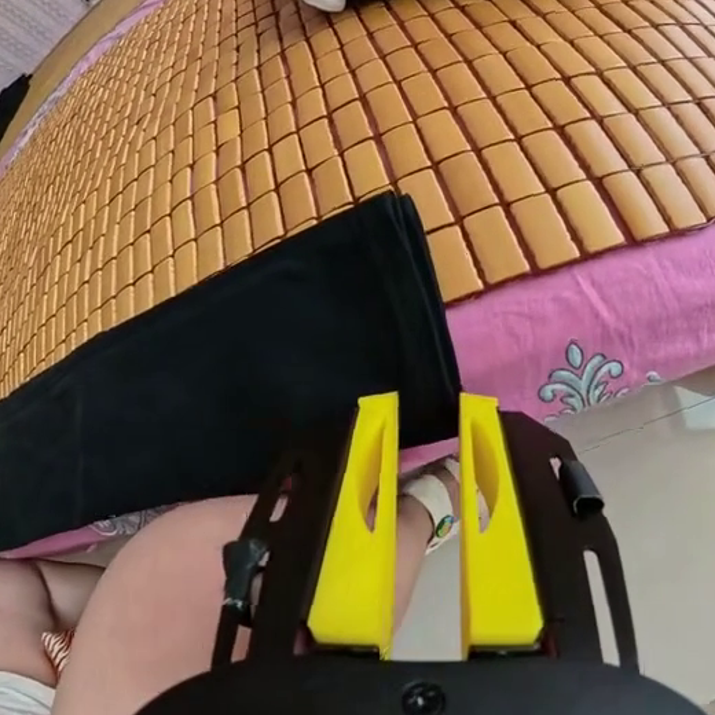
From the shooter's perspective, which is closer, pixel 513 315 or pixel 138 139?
pixel 513 315

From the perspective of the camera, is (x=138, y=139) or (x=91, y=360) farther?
(x=138, y=139)

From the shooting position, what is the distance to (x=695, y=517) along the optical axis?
1.606 ft

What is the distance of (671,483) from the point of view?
52.4 centimetres

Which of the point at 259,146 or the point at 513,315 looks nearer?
the point at 513,315

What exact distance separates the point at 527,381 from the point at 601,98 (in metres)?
0.184

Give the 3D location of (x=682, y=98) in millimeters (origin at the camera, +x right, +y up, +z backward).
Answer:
(191, 173, -156)

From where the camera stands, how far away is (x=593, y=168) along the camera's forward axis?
6.73 inches

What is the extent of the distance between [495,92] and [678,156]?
11.7 cm

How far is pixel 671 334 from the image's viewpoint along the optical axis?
15.8cm

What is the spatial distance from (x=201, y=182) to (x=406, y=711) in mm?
344

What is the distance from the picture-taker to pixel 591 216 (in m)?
0.166

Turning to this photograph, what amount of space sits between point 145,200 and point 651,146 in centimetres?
39.4

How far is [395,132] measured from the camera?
0.223 m

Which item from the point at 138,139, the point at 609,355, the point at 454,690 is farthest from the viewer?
the point at 138,139

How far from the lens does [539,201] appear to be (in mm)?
179

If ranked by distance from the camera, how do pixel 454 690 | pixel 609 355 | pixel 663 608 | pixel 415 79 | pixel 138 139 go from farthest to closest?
pixel 663 608 → pixel 138 139 → pixel 415 79 → pixel 609 355 → pixel 454 690

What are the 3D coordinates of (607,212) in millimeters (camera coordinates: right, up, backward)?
(123, 78, -164)

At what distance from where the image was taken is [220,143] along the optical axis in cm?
29.7

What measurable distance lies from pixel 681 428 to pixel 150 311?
0.804 m

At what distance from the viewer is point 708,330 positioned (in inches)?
5.95

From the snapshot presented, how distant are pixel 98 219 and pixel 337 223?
0.323 m

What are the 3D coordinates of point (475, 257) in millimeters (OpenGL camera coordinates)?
(58, 51, -186)
